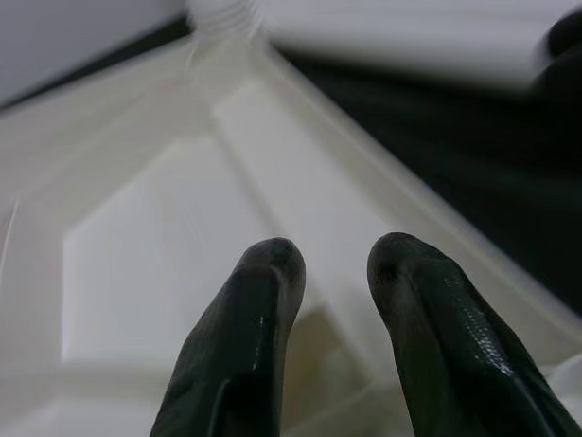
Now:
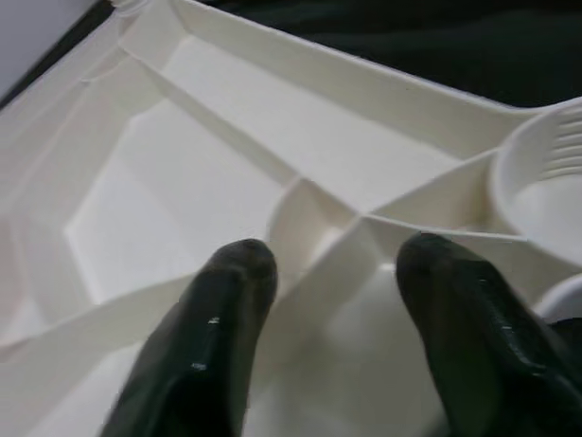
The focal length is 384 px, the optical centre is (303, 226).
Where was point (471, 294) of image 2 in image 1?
on the gripper
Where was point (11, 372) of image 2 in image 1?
out of view
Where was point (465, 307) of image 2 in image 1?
on the gripper
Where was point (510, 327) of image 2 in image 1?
on the gripper
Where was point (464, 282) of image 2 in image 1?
on the gripper
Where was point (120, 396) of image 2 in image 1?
on the gripper
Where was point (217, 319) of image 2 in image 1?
on the gripper
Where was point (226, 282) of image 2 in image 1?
on the gripper
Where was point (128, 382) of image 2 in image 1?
on the gripper
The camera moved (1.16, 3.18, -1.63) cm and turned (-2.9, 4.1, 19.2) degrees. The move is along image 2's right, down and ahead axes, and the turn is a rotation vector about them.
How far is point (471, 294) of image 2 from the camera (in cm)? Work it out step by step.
In image 1: it moves with the camera, so can't triangulate
Depth by eye ≈ 6.6 cm
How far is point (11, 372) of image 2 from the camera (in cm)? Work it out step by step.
In image 1: out of view, so can't triangulate
Depth by eye ≈ 14.9 cm
